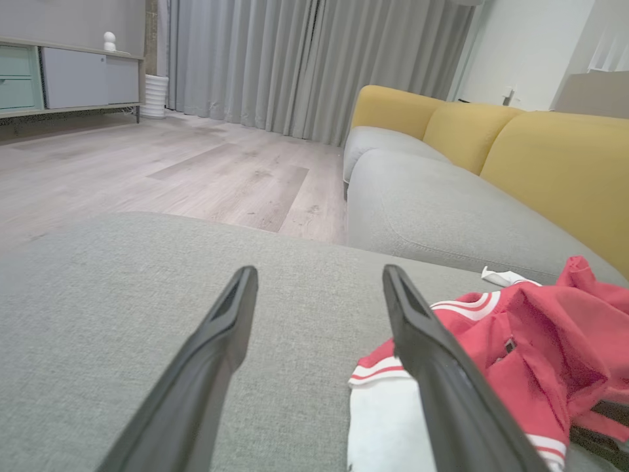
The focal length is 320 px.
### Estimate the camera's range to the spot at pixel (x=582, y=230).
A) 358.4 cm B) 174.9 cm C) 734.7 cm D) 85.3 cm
D

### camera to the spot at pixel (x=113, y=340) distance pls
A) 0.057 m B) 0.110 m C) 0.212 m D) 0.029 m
C

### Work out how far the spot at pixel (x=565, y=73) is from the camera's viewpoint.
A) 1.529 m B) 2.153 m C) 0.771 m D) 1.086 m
A

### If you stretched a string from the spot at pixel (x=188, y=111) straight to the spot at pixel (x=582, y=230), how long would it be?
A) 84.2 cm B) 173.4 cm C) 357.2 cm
C

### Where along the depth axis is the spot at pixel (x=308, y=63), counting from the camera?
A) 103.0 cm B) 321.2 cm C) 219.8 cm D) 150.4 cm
B

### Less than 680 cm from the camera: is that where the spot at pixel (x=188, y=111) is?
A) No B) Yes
B

